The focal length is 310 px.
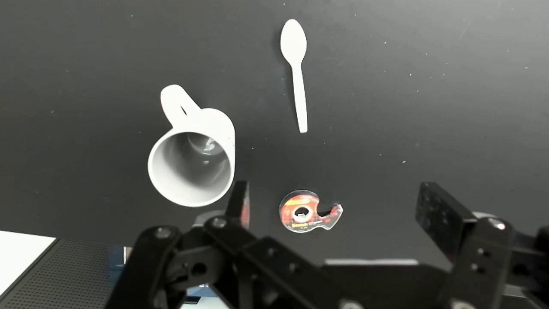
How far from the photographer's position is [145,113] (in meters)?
0.42

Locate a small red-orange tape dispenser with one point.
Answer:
(300, 214)

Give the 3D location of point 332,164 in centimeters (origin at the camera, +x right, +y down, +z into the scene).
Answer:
(8.2, 1.2, 45.9)

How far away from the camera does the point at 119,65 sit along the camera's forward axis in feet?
1.29

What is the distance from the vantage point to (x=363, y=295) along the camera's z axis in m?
0.08

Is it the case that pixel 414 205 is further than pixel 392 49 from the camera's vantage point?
Yes

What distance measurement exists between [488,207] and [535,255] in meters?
0.46

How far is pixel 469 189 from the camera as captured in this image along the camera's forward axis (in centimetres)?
48.6

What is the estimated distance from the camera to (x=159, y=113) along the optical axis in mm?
419

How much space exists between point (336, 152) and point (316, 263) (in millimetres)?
197

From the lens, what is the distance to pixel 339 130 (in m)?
0.44

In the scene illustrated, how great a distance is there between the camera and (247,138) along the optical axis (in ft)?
1.44

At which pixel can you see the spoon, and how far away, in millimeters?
[294, 45], 387 millimeters

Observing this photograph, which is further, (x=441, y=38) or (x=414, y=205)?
(x=414, y=205)

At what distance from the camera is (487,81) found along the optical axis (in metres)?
0.43

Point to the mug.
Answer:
(218, 124)

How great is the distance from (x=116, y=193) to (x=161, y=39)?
0.749ft

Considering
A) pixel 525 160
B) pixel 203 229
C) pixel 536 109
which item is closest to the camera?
pixel 203 229

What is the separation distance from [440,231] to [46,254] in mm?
1110

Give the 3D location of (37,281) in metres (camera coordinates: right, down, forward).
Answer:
(-0.634, 0.334, 0.840)
